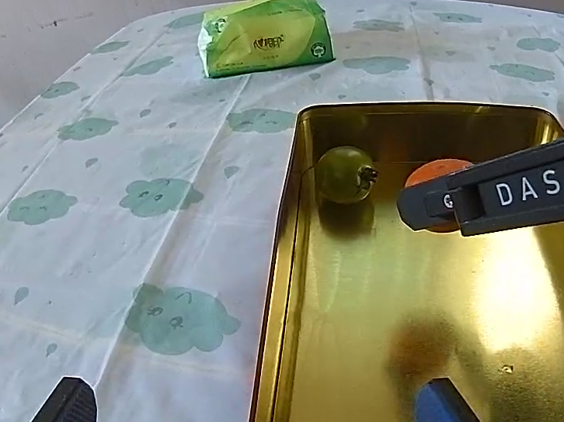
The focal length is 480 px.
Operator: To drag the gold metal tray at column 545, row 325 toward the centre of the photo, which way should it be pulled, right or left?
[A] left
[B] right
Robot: A
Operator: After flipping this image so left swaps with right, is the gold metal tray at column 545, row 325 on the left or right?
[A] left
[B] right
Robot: A
